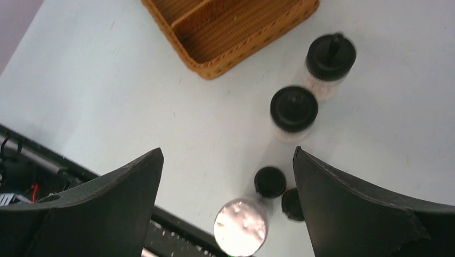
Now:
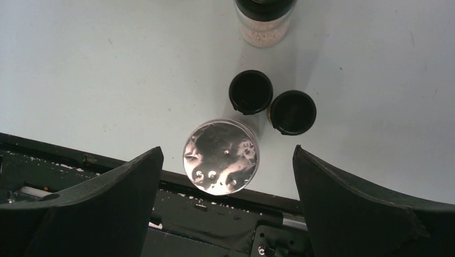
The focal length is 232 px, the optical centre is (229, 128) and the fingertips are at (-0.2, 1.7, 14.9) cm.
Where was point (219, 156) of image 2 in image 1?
[239, 227]
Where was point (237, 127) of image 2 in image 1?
[256, 209]
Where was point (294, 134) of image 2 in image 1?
[298, 219]
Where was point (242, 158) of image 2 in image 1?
[255, 232]
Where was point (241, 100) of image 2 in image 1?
[262, 186]
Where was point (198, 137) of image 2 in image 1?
[227, 210]
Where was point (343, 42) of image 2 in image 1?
[350, 151]
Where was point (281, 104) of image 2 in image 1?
[291, 195]
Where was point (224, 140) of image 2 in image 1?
[245, 215]
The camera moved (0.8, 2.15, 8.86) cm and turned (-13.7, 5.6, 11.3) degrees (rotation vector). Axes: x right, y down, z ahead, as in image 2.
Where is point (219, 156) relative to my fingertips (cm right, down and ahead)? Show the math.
Same point in image 1: (239, 227)
Lens distortion: small, but the point shifts too little to triangulate reliably
Depth ≈ 17.7 cm
Right of the camera = (x − centre x) × depth / focal length = (219 − 229) × 17.7 / 232 = -0.8 cm
Down from the camera = (y − centre y) × depth / focal length = (156 − 128) × 17.7 / 232 = 2.1 cm
From the fingertips = (right, down, depth) − fingertips = (-0.8, 2.1, 17.7) − (-0.2, 1.7, 14.9) = (-0.6, 0.4, 2.8) cm
Between the fingers? no
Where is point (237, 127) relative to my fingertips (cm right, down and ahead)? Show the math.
Same point in image 1: (256, 209)
Lens distortion: small, but the point shifts too little to triangulate reliably
Depth ≈ 17.3 cm
Right of the camera = (x − centre x) × depth / focal length = (237 − 229) × 17.3 / 232 = 0.6 cm
Down from the camera = (y − centre y) × depth / focal length = (127 − 128) × 17.3 / 232 = -0.1 cm
From the fingertips = (right, down, depth) − fingertips = (0.6, -0.1, 17.3) − (-0.2, 1.7, 14.9) = (0.8, -1.8, 2.4) cm
Between the fingers? no
